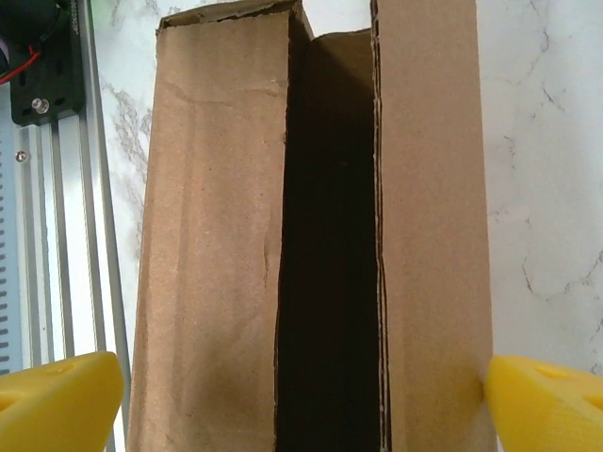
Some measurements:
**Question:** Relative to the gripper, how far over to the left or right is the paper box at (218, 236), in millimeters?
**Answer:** left: 25

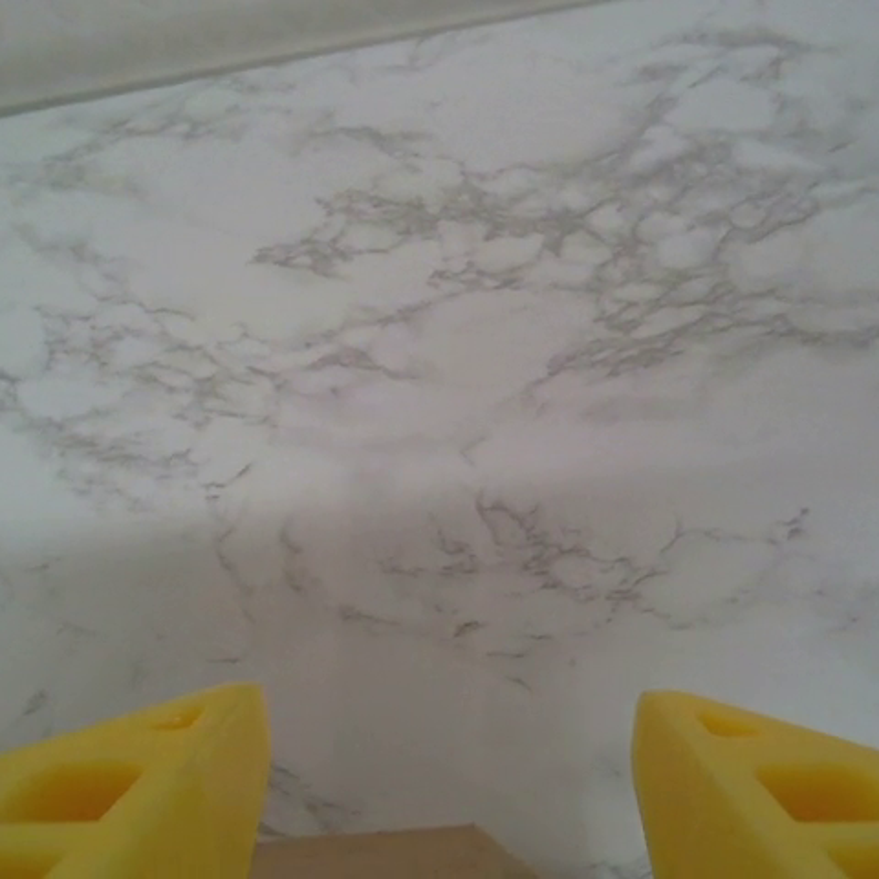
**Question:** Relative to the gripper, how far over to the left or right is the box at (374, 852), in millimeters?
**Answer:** left: 32

